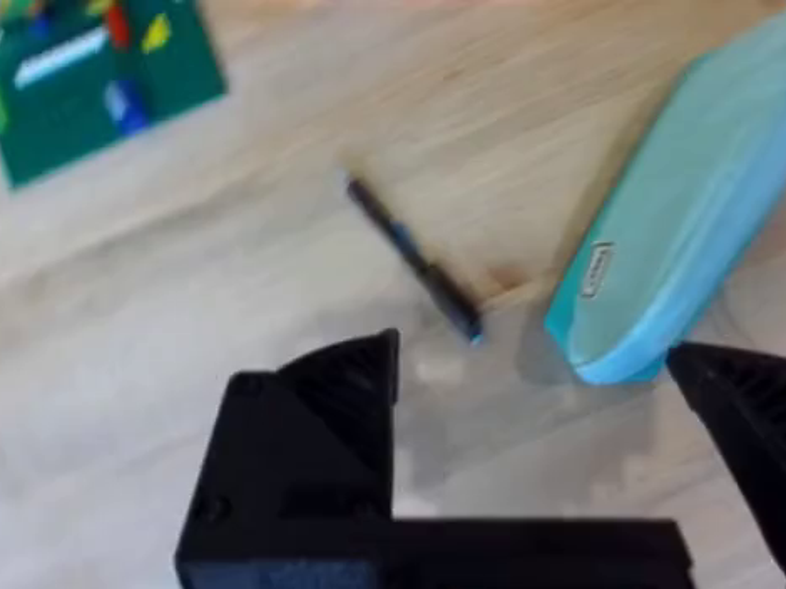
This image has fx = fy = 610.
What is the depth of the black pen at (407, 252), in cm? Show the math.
Actual size ≈ 13.2 cm
Edges: (345, 182), (481, 334)
Size in pixels = sqrt((481 - 345)^2 + (334 - 182)^2) = 204 px
Distance from the camera = focal length * actual size / size in pixels = 610 * 13.2 / 204 = 39.5 cm
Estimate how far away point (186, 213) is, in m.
0.412
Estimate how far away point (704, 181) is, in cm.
30.1
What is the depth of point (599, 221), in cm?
36.9
